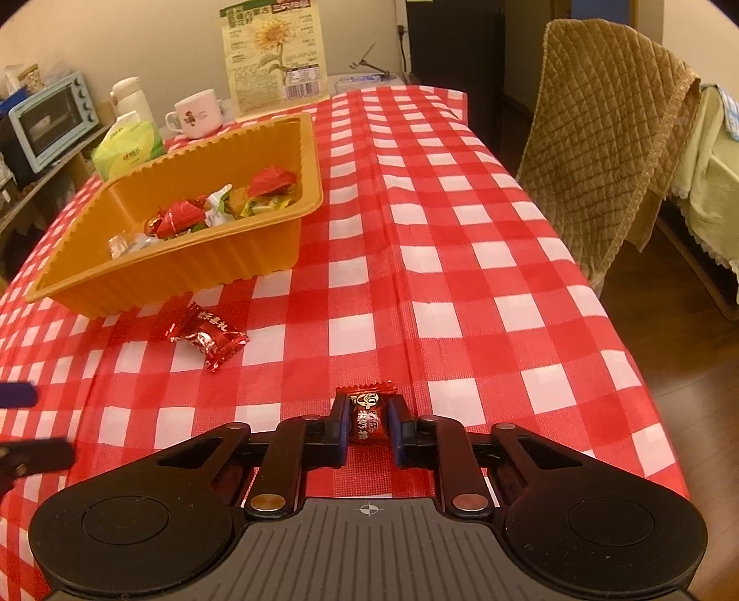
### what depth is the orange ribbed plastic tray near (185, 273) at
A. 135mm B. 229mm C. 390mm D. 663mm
B

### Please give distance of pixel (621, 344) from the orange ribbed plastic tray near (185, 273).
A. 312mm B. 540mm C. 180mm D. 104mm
A

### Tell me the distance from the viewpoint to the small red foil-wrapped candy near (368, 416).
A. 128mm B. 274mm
A

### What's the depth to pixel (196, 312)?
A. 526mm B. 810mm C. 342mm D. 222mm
D

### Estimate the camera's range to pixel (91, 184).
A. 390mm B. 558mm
B

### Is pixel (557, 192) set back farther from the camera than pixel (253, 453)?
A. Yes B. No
A

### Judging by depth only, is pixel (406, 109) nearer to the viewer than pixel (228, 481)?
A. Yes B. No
B

